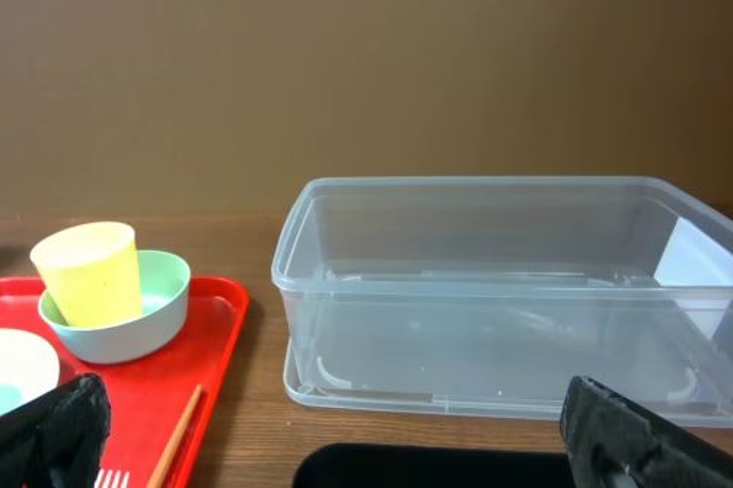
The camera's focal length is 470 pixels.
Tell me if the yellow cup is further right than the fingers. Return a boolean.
False
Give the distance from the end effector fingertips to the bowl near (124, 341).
About 31.1cm.
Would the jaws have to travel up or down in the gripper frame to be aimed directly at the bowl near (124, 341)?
Down.
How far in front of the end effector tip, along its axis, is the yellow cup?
About 24.5cm.
